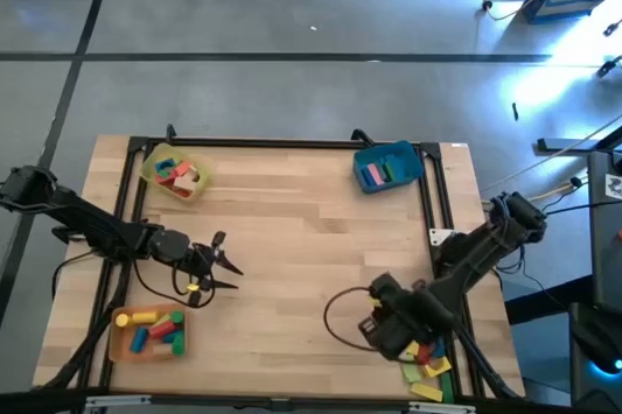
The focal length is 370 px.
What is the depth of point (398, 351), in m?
0.656
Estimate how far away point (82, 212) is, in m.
0.736
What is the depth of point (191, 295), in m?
0.827
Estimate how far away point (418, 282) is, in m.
0.807
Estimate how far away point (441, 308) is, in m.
0.612
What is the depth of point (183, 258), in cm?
83.7
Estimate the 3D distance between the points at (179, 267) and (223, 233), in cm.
12.6
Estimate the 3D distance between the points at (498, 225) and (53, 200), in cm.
80.6
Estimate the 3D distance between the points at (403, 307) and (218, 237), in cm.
42.9
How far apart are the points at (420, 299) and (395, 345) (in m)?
0.097
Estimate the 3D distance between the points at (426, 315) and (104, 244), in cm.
71.9
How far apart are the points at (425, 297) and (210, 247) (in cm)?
44.3
